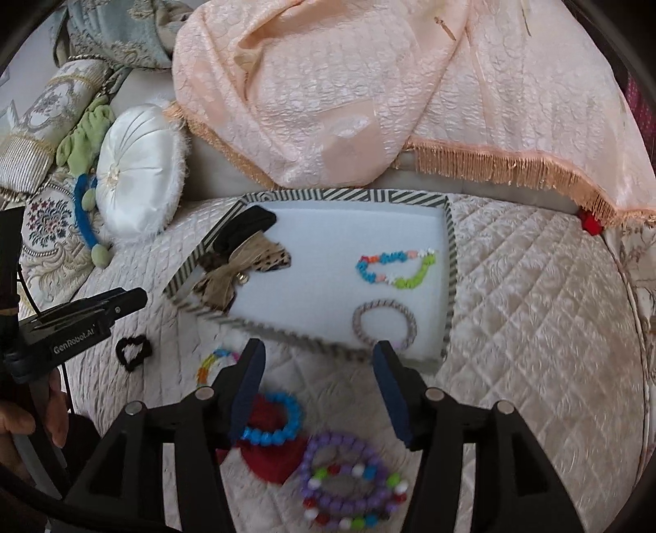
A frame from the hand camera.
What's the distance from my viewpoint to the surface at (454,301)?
Roughly 18.8 centimetres
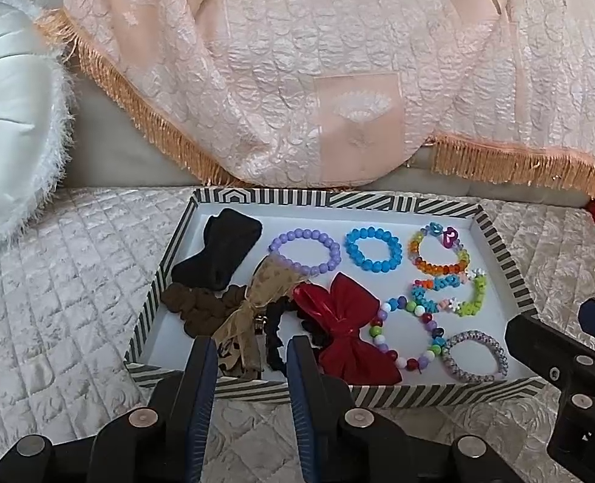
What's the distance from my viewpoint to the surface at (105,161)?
Roughly 50.5 centimetres
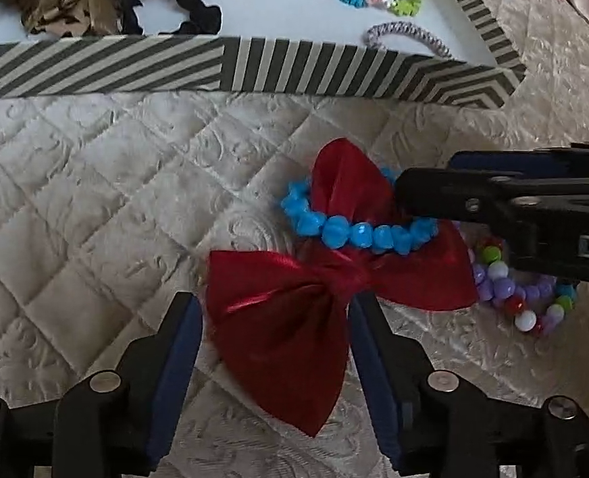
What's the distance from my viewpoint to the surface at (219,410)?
Roughly 13.3 centimetres
